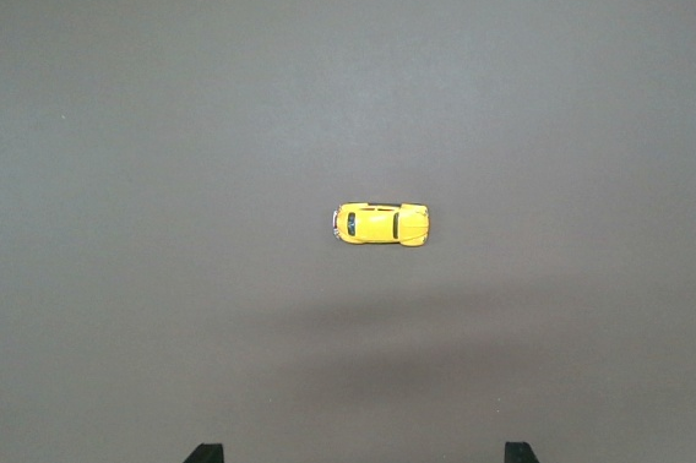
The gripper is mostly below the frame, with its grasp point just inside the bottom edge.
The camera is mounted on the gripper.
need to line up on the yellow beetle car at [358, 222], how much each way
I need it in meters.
Left: 0.03 metres / up: 0.08 metres

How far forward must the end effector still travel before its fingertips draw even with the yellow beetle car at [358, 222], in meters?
0.38 metres

